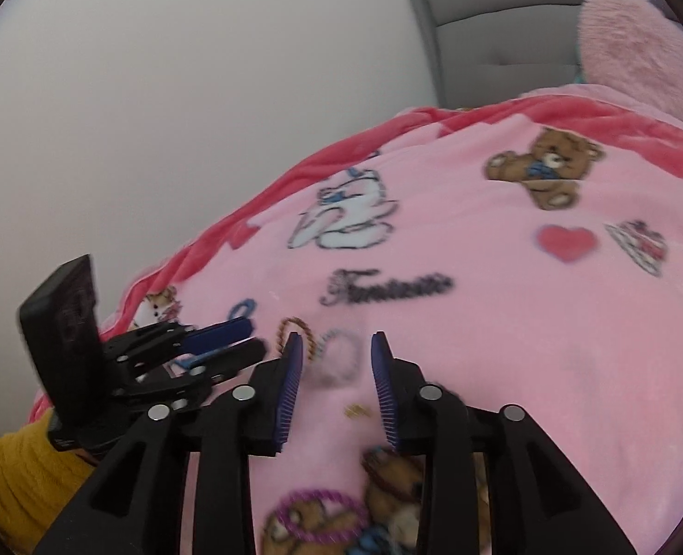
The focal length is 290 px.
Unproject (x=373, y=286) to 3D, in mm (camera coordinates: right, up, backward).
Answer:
(38, -11, -342)

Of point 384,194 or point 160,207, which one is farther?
point 160,207

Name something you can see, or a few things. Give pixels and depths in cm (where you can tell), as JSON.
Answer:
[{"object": "purple beaded bracelet", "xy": [320, 517]}, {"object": "brown beaded bracelet", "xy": [310, 342]}, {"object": "pink printed blanket", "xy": [498, 329], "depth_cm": 23.5}]

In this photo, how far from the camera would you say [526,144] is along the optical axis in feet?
1.28

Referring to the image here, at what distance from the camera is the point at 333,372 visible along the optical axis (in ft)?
0.94

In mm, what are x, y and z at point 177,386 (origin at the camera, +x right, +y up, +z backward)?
(-94, -63, -136)

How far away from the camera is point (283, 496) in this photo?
0.19 metres

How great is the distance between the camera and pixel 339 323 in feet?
1.08

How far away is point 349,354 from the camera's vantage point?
29.5 centimetres

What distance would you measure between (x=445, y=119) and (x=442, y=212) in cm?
43.1

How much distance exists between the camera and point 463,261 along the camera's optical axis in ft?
1.01

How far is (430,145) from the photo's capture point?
535mm

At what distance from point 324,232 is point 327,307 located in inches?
5.71

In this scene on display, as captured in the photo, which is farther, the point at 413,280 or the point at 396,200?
the point at 396,200

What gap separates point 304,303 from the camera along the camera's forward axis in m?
0.37

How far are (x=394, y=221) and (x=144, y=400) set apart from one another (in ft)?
1.24

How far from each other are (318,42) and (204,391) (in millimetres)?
957

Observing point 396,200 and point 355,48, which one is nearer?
point 396,200
